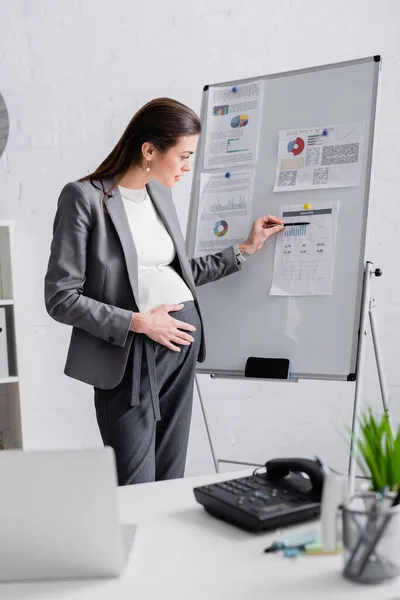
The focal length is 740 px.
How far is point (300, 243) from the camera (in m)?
2.316
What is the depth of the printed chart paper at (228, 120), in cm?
253.9
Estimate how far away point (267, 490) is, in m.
1.140
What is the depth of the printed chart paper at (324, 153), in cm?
234.4
